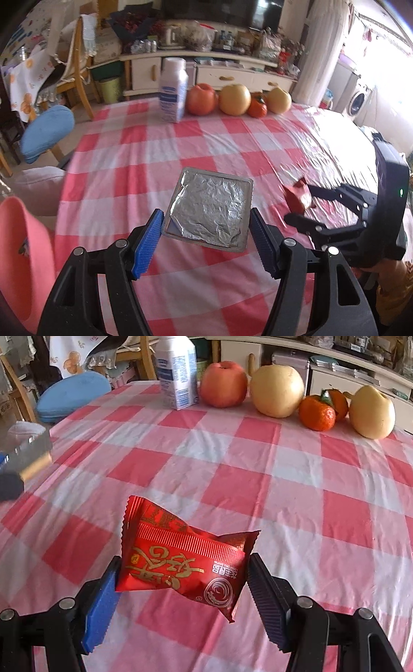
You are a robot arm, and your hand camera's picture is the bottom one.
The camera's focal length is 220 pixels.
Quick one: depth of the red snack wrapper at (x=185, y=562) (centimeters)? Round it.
10 cm
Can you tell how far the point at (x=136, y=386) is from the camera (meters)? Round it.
0.43 m
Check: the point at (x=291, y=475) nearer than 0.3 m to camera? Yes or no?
yes
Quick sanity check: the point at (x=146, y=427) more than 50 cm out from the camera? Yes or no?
no
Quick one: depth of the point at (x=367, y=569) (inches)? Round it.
6 in
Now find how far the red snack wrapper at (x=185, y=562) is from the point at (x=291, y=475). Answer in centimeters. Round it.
16 cm
